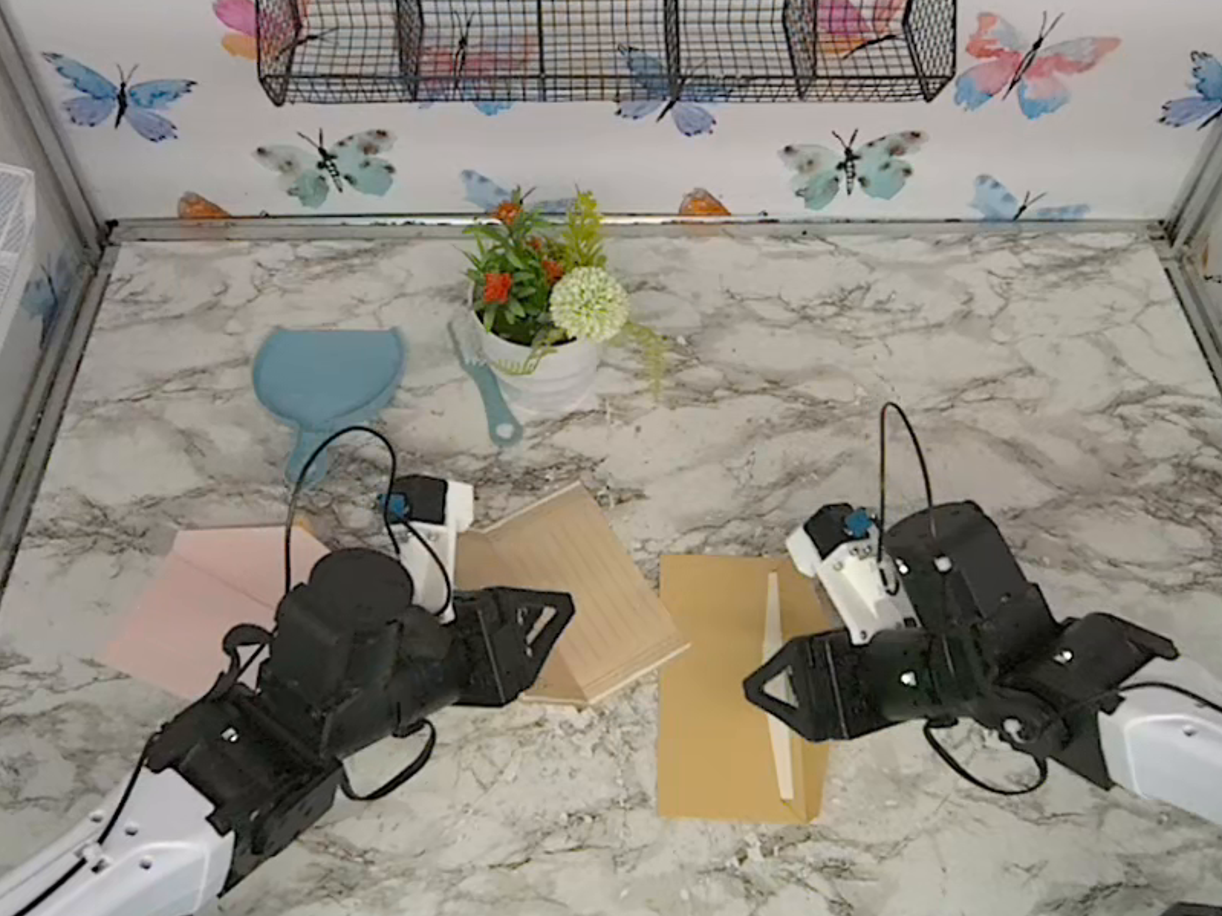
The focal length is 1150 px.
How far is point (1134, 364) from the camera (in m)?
1.126
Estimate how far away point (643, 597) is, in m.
0.966
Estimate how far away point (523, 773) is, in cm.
87.7
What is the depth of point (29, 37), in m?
1.081
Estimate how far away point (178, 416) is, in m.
1.084
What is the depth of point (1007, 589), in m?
0.662
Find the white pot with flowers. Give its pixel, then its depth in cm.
(543, 298), 97.3 cm
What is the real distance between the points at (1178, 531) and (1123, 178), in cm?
40.3
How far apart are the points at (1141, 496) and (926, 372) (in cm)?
21.8
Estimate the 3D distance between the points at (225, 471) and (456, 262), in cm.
29.0
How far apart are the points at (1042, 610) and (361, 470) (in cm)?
60.6
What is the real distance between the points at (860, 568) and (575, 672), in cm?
26.7
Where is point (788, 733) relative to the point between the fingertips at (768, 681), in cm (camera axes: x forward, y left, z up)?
5.9, -2.5, -5.8
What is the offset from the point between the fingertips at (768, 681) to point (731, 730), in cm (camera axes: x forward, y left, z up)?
6.3, 1.8, -5.7
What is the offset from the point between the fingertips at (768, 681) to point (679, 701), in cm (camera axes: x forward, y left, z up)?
8.0, 5.7, -3.9
